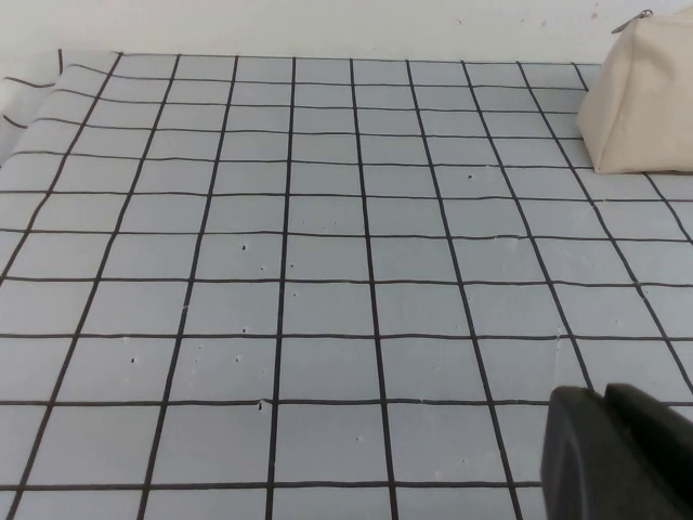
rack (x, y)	Not in the image
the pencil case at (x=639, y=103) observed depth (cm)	41.8
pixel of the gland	No gland in this image
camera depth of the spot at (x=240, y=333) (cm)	32.8
